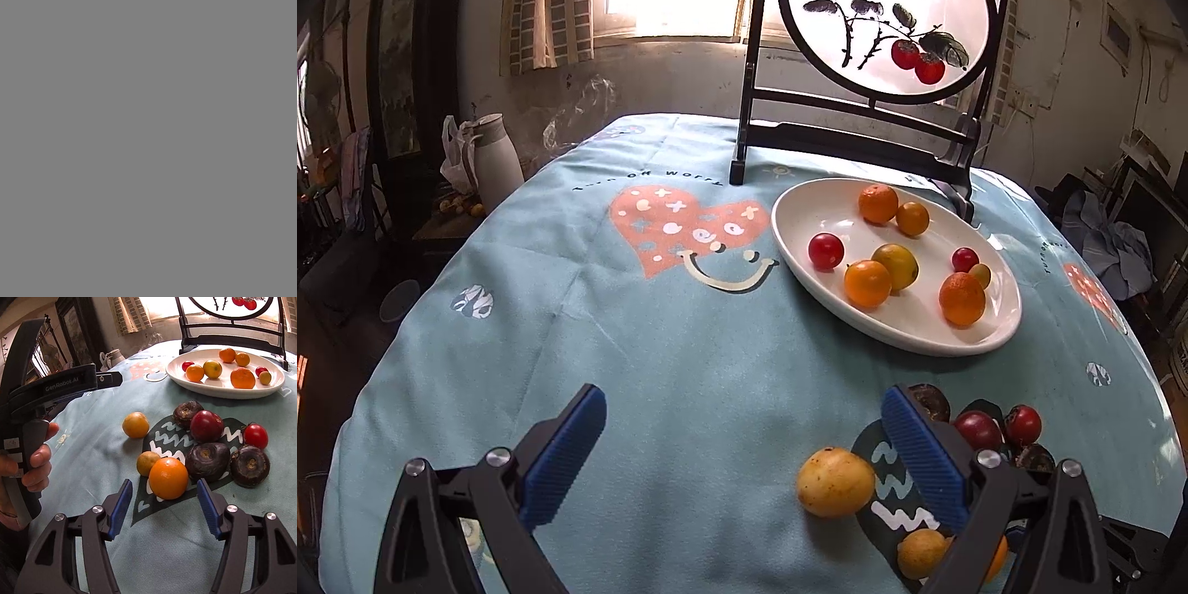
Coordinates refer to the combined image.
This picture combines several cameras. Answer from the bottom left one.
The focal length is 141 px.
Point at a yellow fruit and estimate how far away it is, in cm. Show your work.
Position in the image: (135, 424)
Edges: (130, 413), (140, 438)
Apparent size = sqrt((140 - 130)^2 + (438 - 413)^2) = 27 px
True size ≈ 3.6 cm
Distance from the camera = focal length * true size / apparent size = 141 * 3.6 / 27 = 18.8 cm
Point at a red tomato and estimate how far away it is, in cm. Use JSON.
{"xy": [255, 433], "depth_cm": 12.8}
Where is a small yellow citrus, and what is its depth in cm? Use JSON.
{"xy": [147, 463], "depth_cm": 14.4}
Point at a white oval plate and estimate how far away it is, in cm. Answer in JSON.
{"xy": [224, 392], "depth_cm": 17.2}
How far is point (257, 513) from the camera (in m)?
0.099
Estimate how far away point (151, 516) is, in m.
0.125
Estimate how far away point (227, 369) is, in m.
0.266
